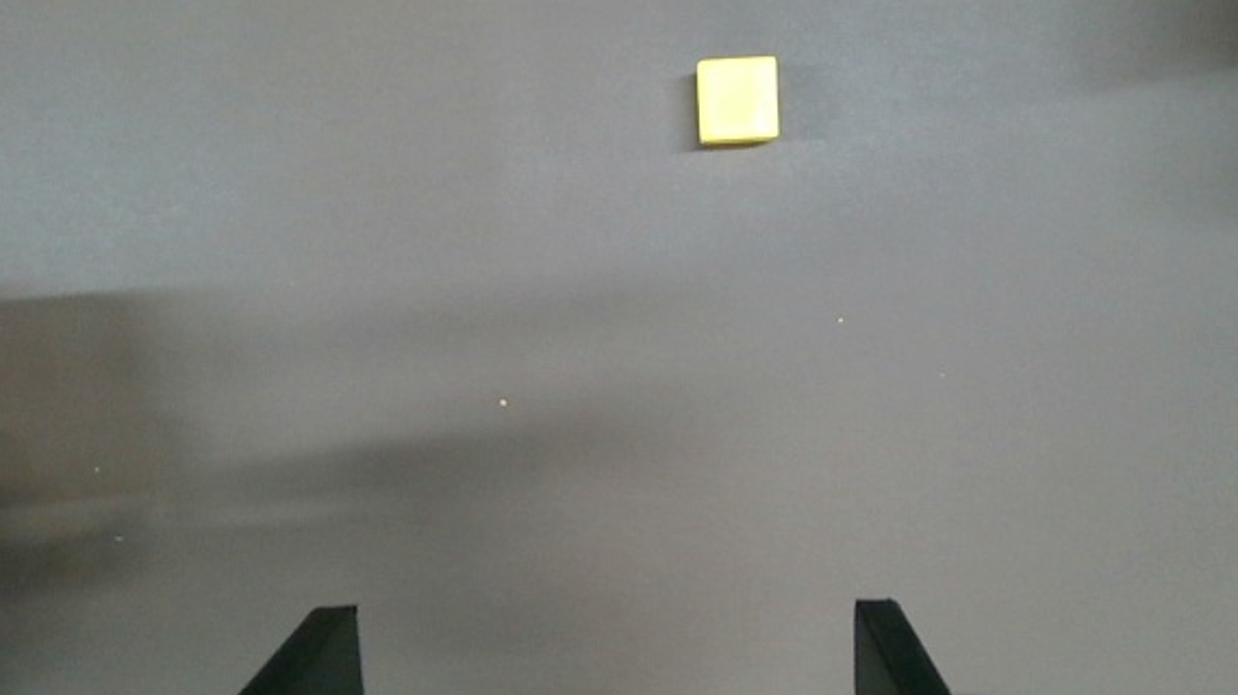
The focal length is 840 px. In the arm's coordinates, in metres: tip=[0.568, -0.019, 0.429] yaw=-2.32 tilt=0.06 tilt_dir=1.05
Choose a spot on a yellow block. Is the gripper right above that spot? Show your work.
Yellow block: at (737, 90)
Going straight down, the gripper lands at: (676, 320)
Error right in the picture ≈ 0.040 m
Error up in the picture ≈ 0.148 m
Picture right, in the arm's axes = (cos(yaw), sin(yaw)) = (cos(-2.32), sin(-2.32)) = (-0.681, -0.732)
Picture up, in the arm's axes = (-sin(yaw), cos(yaw)) = (0.732, -0.681)
Move = error right × picture right + error up × picture up = 0.040 × (-0.681, -0.732) + 0.148 × (0.732, -0.681) = (0.081, -0.130) m
Goal = tip + move = (0.568, -0.019) + (0.081, -0.130) = (0.649, -0.149) m
Distance to move = √(0.081² + (-0.130)²) = 0.153 m
Lined up (within 0.02 m)? 0.153 ≥ 0.02, so no
